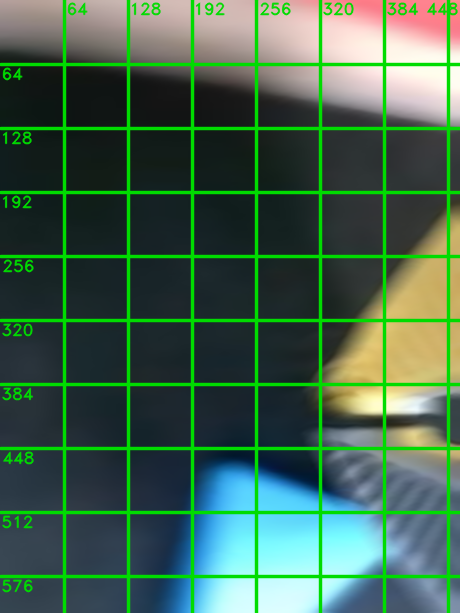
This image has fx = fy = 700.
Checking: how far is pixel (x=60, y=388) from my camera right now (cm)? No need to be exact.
About 9 cm.
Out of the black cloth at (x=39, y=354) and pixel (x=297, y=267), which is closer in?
The closer one is the black cloth at (x=39, y=354).
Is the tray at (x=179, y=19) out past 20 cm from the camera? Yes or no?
no
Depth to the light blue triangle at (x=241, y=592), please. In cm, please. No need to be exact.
It's roughly 9 cm from the lens.
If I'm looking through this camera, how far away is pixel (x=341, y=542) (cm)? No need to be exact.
Around 10 cm.
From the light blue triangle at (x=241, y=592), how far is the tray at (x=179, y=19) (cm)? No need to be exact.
~8 cm
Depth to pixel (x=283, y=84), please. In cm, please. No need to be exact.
Approximately 12 cm.
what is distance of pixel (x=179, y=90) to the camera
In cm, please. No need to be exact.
I'd say 11 cm.
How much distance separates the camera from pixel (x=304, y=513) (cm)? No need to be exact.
It's roughly 10 cm from the lens.
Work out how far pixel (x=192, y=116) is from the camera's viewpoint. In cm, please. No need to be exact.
It's 11 cm away.
